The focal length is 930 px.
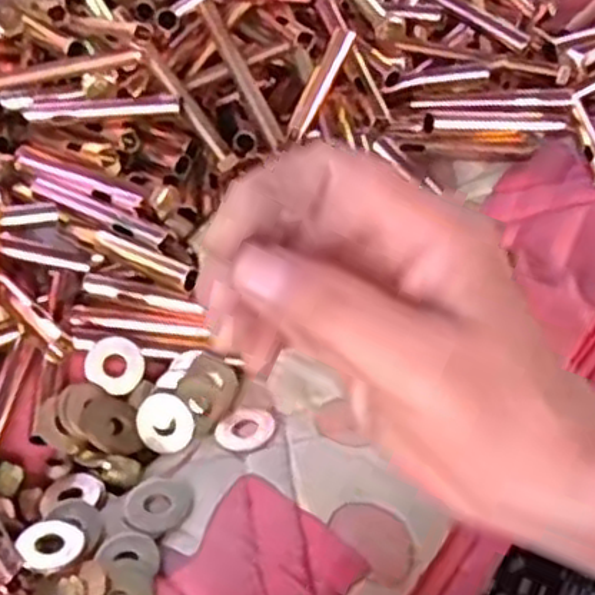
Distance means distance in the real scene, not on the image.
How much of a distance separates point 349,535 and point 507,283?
0.135 meters

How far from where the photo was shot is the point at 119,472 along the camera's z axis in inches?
14.11

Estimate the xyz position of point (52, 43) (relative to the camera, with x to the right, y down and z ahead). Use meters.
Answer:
(-0.132, -0.136, 0.489)

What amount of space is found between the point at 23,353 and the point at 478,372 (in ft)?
0.783

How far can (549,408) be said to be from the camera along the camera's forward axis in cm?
23.2

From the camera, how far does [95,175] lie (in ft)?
1.470

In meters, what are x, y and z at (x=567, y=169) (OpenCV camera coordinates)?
(0.133, -0.063, 0.472)

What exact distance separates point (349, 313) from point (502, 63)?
0.330 metres

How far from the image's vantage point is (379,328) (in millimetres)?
226

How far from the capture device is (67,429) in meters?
0.366

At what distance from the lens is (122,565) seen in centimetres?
32.0

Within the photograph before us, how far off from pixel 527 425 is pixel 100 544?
172mm

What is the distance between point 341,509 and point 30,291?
17.8 cm

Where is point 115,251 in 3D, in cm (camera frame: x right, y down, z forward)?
(-8.3, -2.1, 41.5)

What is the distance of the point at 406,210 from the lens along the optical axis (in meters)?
0.241

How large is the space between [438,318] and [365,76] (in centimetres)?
26.6

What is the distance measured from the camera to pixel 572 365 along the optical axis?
41.3 centimetres

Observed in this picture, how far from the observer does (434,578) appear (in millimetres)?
330
